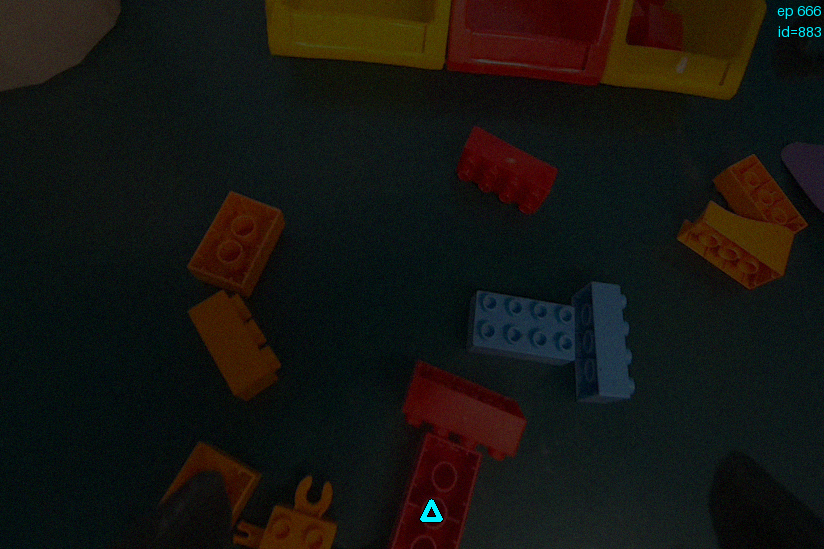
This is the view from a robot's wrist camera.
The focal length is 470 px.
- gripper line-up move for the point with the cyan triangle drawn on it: 0.012 m to the left and 0.149 m down.
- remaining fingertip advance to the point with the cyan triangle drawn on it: 0.094 m.
